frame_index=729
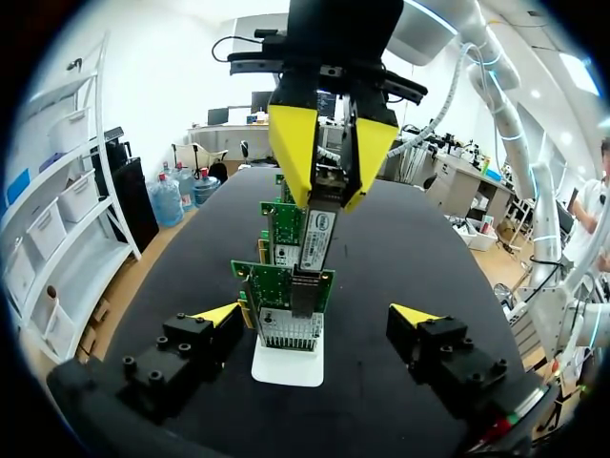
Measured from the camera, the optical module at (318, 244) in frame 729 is 10.2 centimeters away.
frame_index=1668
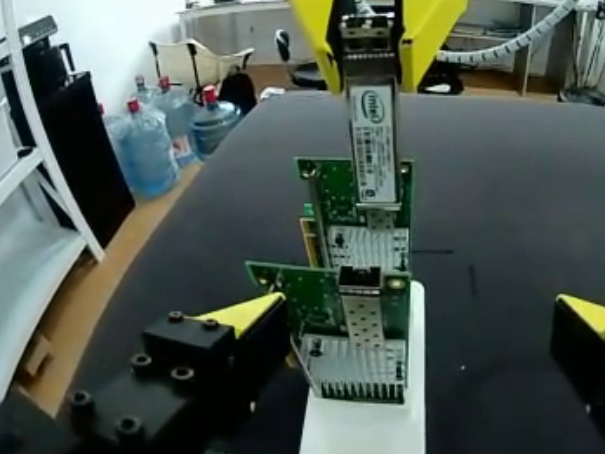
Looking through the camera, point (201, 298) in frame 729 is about 24.8 centimeters away.
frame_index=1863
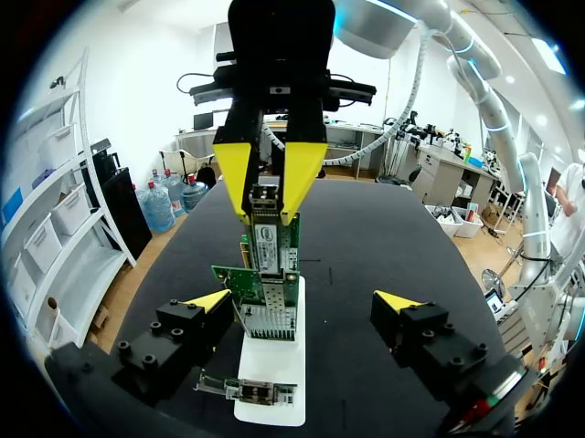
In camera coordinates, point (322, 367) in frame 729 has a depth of 19.2 centimeters.
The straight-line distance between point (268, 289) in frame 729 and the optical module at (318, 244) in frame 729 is 5.6 centimeters.
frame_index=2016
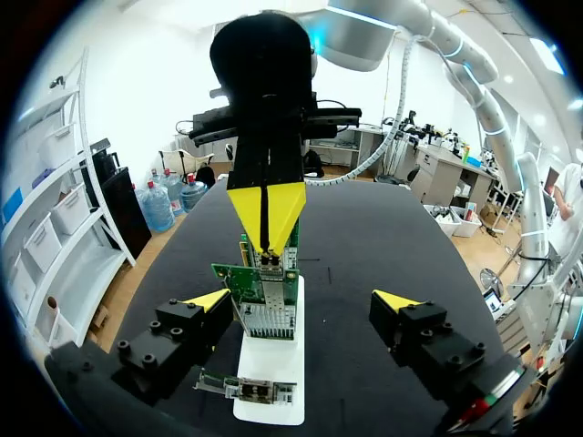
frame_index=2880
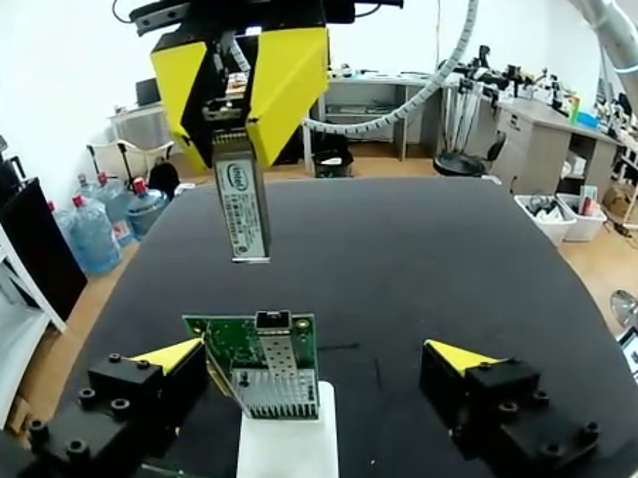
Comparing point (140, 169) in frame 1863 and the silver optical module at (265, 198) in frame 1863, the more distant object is point (140, 169) in frame 1863.
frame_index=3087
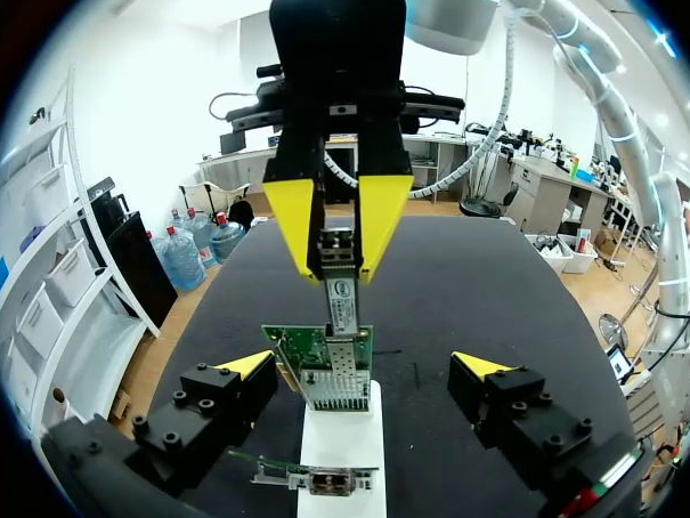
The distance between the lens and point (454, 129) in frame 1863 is 212.0 centimeters.
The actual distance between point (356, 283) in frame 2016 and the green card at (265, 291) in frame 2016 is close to 20.4 centimeters.
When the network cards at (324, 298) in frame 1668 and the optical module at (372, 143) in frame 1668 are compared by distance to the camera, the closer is the optical module.
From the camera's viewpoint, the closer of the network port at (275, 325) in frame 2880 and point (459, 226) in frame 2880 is the network port at (275, 325) in frame 2880.
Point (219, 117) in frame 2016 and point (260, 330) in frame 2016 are 21.7 centimeters apart.
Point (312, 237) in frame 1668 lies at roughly 23.6 centimeters from the camera.
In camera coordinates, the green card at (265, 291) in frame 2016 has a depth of 14.4 centimeters.
